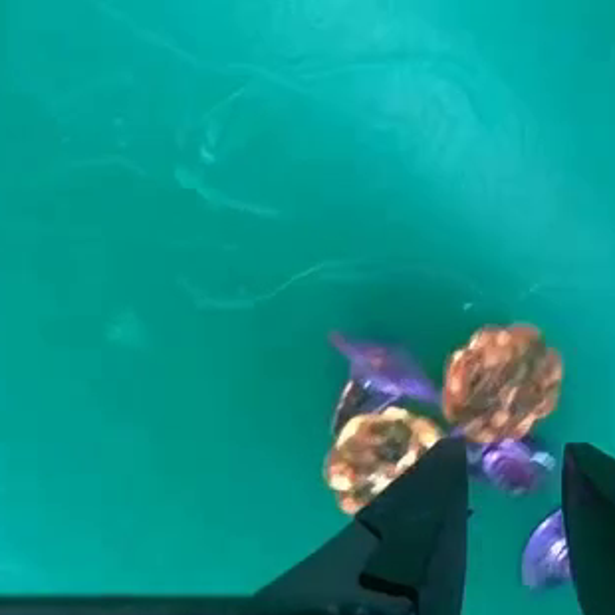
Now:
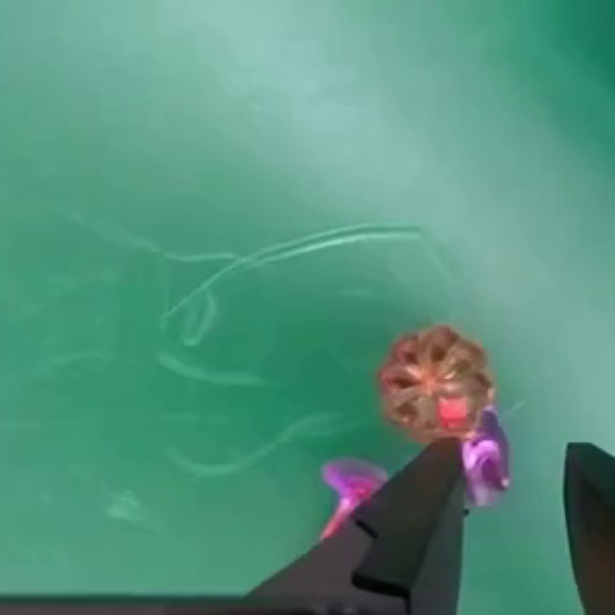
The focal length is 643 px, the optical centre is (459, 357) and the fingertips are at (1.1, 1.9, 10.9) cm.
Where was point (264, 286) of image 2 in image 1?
[293, 107]
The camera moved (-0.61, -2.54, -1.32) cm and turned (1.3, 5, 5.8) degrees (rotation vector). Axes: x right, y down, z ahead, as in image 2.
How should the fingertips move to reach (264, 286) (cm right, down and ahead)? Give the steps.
Same point in image 1: (293, 107)
Lens distortion: small
With the camera's turn undone = (293, 107) rotated by (-1.3, -5, -5.8) degrees = (209, 138)
Shift in y = 138 - 286 = -148 px
Pixels from centre = 138 - 357 = -219 px
Depth = (focal length * move down - pixels from centre * move ahead) / shift = (643 * (-2.54) - (-219) * (-1.32)) / (-148) = (-1633.22 - 289.08) / (-148) = -1922.3 / (-148) = 13.0 cm
Right of the camera = (x - centre x) * depth / focal length = (264 - 459) * 13.0 / 643 = -3.9 cm
Down from the camera = (y - centre y) * depth / focal length = (286 - 357) * 13.0 / 643 = -1.4 cm
From the fingertips = (right, down, depth) - fingertips = (-3.9, -1.4, 13.0) - (1.1, 1.9, 10.9) = (-5.0, -3.3, 2.1) cm
Would the fingertips close on that exact spot? no
